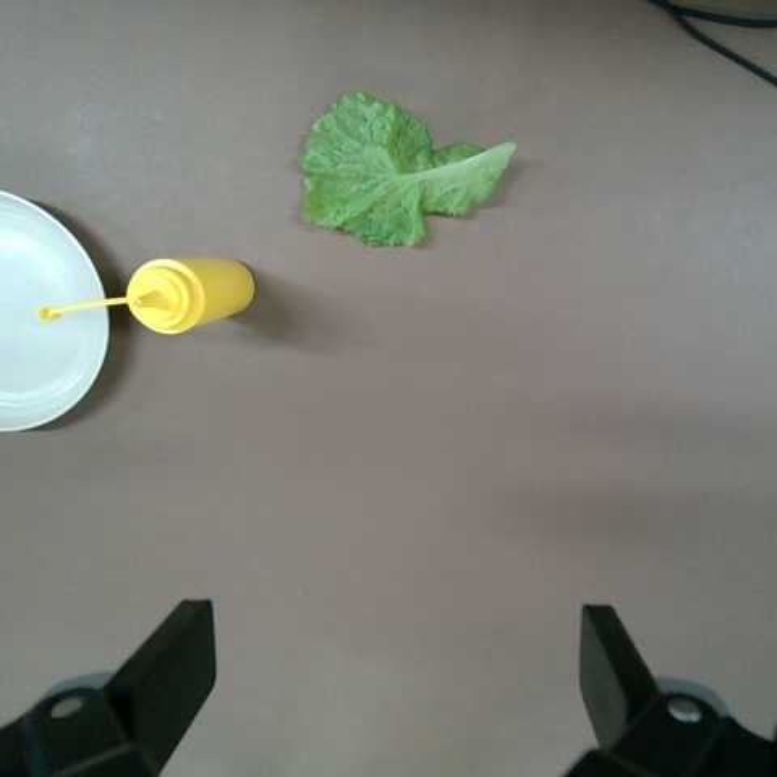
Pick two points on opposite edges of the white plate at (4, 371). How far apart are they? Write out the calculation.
True size: about 19.2 cm
Edge pixels: (15, 196), (15, 429)
Size in pixels = 429 - 196 = 233 px
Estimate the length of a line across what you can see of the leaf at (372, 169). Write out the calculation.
True size: about 14.3 cm
Edge pixels: (306, 147), (475, 205)
Size in pixels = sqrt((475 - 306)^2 + (205 - 147)^2) = 179 px
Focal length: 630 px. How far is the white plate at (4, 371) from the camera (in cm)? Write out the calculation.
Depth = focal length * true size / size in pixels = 630 * 19.2 / 233 = 51.9 cm
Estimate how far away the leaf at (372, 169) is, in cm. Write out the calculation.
Depth = focal length * true size / size in pixels = 630 * 14.3 / 179 = 50.3 cm
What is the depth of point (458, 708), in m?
0.623
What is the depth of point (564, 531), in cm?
58.7
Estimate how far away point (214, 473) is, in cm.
56.6
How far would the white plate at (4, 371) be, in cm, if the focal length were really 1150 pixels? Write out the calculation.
Depth = focal length * true size / size in pixels = 1150 * 19.2 / 233 = 94.8 cm
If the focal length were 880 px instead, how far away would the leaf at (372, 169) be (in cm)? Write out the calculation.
Depth = focal length * true size / size in pixels = 880 * 14.3 / 179 = 70.3 cm
